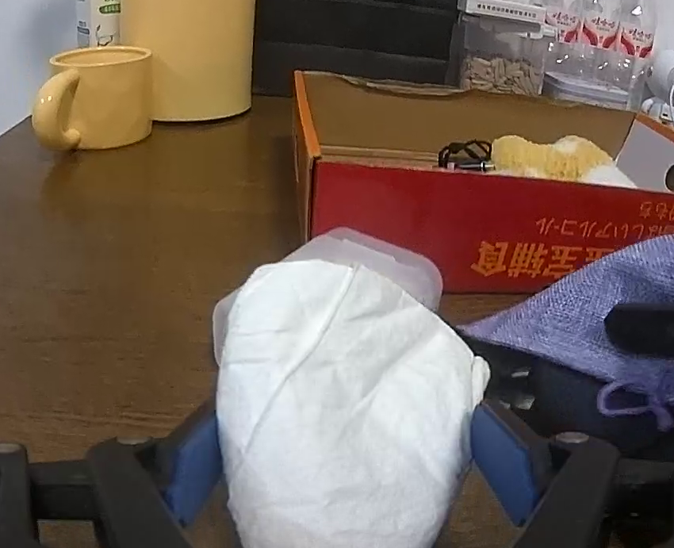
point column 553, row 5 depth (from camera)	711 mm
point column 67, row 537 vs point column 518, row 291 closest	Point column 67, row 537
point column 438, row 192 z-depth	280 mm
depth reading for point column 481, row 299	311 mm
d_depth(point column 570, row 97, point column 615, row 194)	382 mm
line length point column 615, row 194 to point column 553, row 5	552 mm
